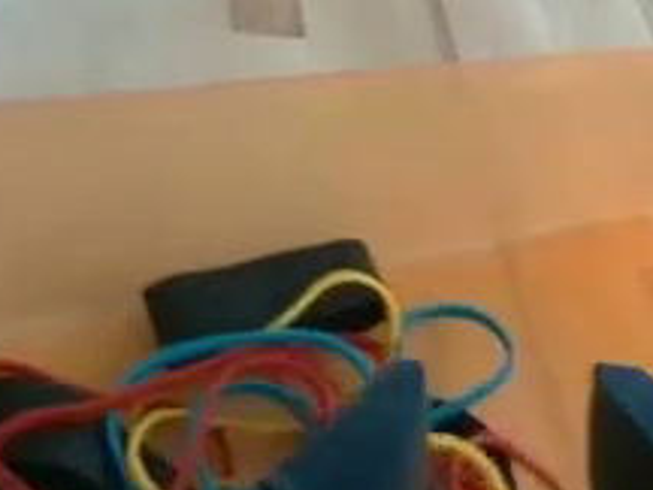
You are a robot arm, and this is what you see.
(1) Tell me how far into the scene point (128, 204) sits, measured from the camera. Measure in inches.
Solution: The depth is 8.0 in.
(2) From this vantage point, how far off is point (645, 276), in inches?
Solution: It's 11.0 in away.
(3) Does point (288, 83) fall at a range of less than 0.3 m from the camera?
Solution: Yep
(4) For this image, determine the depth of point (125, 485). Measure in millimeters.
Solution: 189 mm.
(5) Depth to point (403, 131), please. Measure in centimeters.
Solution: It's about 22.3 cm away.
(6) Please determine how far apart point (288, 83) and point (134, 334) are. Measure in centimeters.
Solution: Looks like 6.7 cm.
